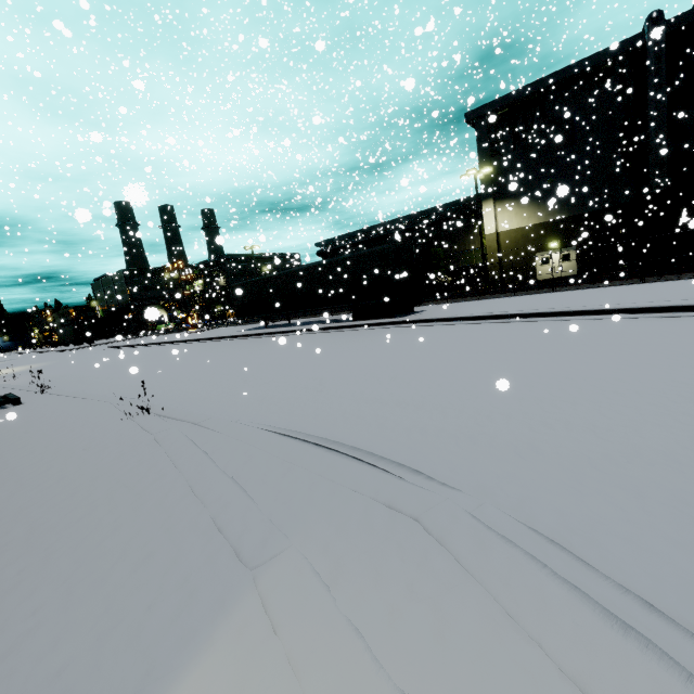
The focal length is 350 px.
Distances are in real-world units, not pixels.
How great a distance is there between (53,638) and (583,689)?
264 centimetres

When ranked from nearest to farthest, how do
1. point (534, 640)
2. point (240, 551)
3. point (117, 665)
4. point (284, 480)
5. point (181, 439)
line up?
1. point (534, 640)
2. point (117, 665)
3. point (240, 551)
4. point (284, 480)
5. point (181, 439)

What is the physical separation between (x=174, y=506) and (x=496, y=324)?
11.5 metres

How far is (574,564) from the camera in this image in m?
2.10

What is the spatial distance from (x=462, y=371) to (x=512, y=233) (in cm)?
2985

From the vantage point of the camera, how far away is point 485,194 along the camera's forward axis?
31.9 m

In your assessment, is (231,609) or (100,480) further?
(100,480)

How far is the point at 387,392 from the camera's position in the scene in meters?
6.40

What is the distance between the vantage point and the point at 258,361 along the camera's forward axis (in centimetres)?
1252

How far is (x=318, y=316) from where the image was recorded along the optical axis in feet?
104

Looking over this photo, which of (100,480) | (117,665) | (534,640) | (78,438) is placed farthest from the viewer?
(78,438)

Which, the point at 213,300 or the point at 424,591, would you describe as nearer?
the point at 424,591

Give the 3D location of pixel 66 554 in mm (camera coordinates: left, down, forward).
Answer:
(2163, 1602, 2678)

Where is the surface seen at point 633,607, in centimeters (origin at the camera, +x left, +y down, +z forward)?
(-148, 135, 179)

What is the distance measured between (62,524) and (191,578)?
1.80 metres

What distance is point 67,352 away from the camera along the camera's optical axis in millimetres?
43594

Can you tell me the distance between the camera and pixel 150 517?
3.00 metres

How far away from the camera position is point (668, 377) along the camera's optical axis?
493 centimetres

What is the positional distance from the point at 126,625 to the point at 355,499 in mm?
1586

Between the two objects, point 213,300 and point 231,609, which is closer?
point 231,609

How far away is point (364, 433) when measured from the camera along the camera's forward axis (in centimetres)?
469

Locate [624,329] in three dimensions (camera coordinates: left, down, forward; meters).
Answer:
(-6.69, -0.43, 8.38)

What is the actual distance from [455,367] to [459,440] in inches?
139
